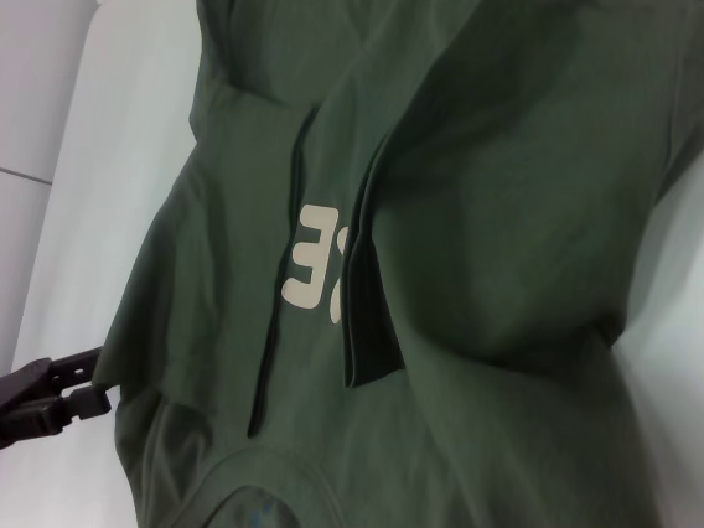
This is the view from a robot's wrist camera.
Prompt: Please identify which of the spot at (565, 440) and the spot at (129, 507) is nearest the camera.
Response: the spot at (565, 440)

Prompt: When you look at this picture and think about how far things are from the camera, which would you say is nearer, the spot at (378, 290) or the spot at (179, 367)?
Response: the spot at (378, 290)

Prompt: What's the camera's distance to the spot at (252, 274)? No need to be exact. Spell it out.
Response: seventeen inches

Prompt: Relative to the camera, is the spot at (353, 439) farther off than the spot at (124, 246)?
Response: no

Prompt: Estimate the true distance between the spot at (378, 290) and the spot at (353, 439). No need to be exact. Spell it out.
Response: three inches

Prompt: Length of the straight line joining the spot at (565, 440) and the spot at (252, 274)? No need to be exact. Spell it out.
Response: nine inches

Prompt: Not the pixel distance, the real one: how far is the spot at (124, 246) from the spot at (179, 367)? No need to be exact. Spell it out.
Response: eight inches

